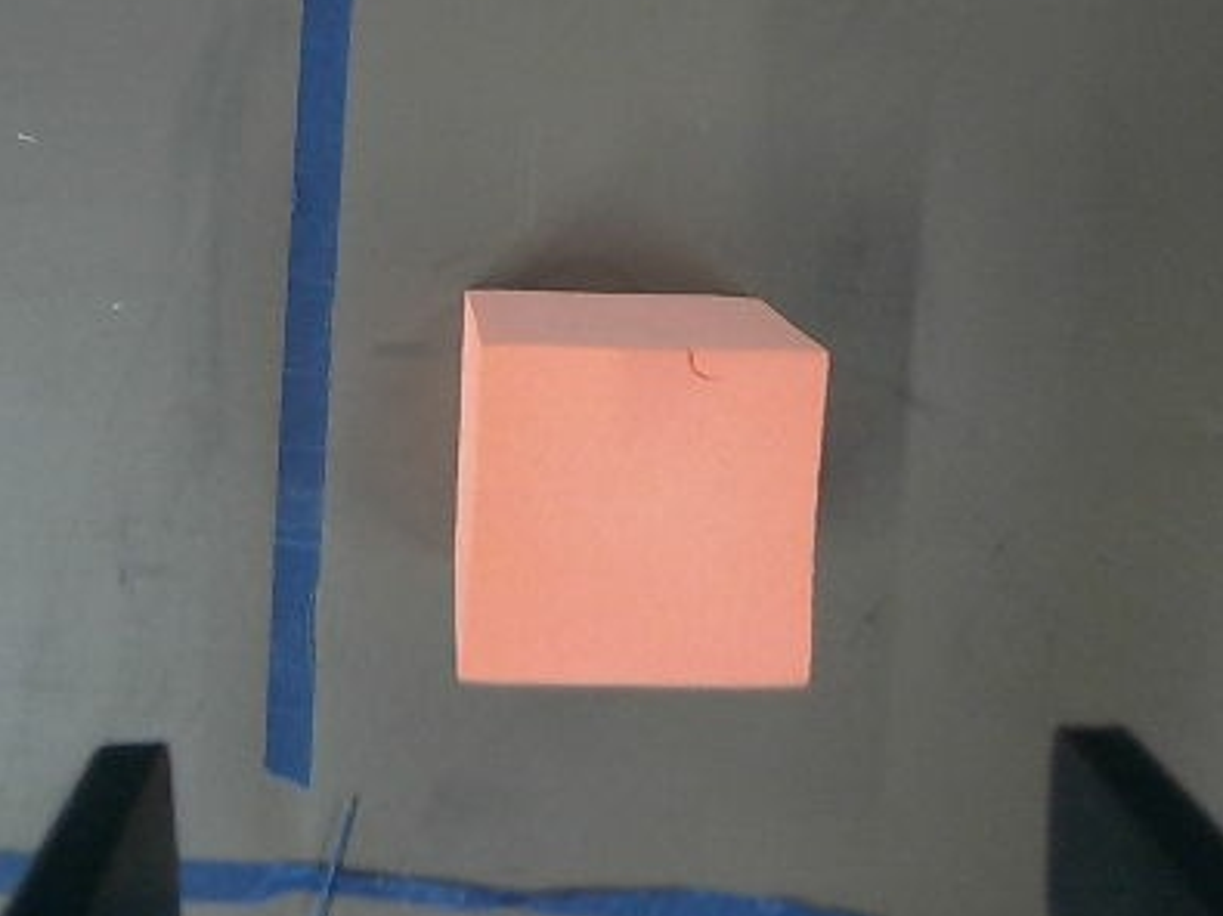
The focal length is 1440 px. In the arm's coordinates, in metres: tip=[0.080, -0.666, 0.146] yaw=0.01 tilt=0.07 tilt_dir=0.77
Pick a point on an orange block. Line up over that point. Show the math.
Orange block: at (642, 490)
Where the gripper would land: (544, 558)
Gap right in the picture ~ 0.017 m
Gap up in the picture ~ 0.012 m
Picture right, in the arm's axes = (cos(yaw), sin(yaw)) = (cos(0.01), sin(0.01)) = (1.000, 0.010)
Picture up, in the arm's axes = (-sin(yaw), cos(yaw)) = (-0.010, 1.000)
Move = gap right * picture right + gap up * picture up = 0.017 * (1.000, 0.010) + 0.012 * (-0.010, 1.000) = (0.017, 0.012) m
Goal = tip + move = (0.080, -0.666) + (0.017, 0.012) = (0.097, -0.654) m
Distance to move = sqrt(0.017**2 + 0.012**2) = 0.021 m
Lined up already (within 0.02 m)? 0.021 >= 0.02, so no
